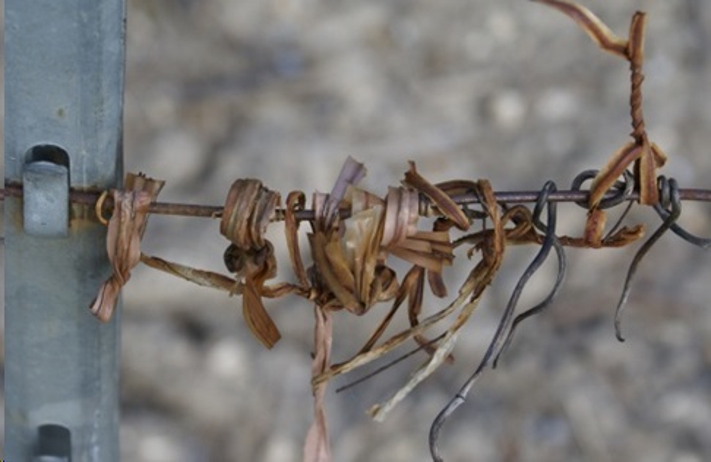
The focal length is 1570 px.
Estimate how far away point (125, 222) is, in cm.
34.5
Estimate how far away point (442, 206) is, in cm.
34.5
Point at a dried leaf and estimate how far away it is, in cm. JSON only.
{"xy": [125, 239], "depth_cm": 34.5}
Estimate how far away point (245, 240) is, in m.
0.348
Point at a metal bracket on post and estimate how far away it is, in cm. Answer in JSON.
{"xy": [46, 192], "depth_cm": 34.6}
